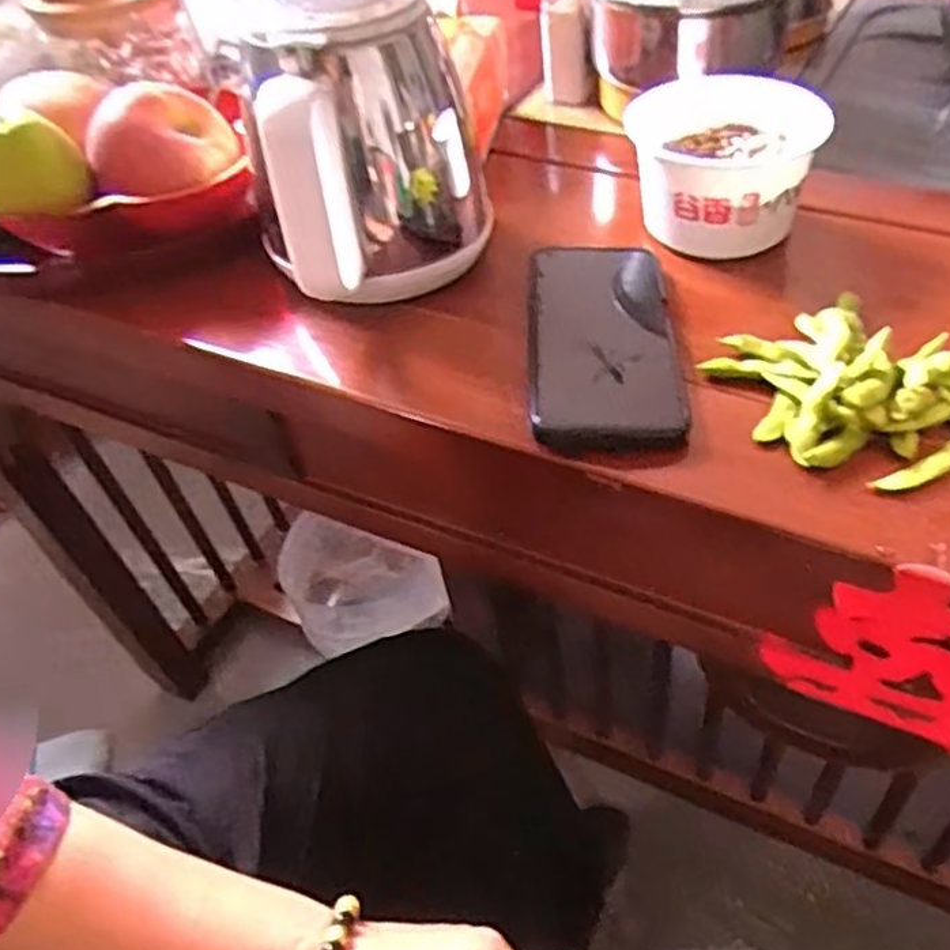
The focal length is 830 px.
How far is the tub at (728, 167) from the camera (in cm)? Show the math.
Edge pixels: (623, 125), (835, 125)
True span ≈ 13.2 cm
Apparent span = 835 − 623 = 212 px
Distance = focal length × true span / apparent span = 830 × 13.2 / 212 = 51.7 cm
